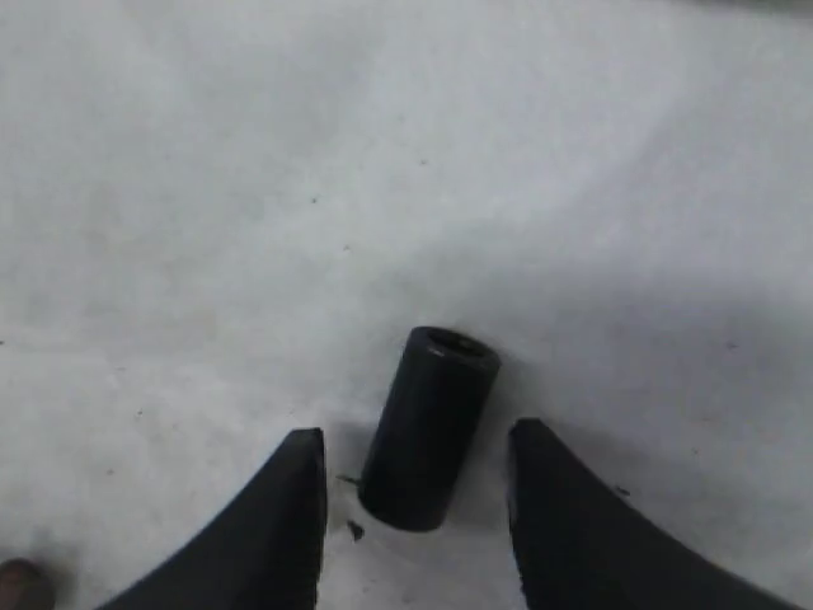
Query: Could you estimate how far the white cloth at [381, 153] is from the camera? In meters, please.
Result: 0.125 m.
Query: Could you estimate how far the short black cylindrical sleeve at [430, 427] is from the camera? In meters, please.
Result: 0.115 m.
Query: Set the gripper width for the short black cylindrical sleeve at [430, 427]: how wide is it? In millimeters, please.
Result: 18 mm.
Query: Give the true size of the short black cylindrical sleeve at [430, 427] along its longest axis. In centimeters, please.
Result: 3.8 cm.
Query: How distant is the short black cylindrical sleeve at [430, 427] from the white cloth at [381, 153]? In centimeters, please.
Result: 5.4 cm.
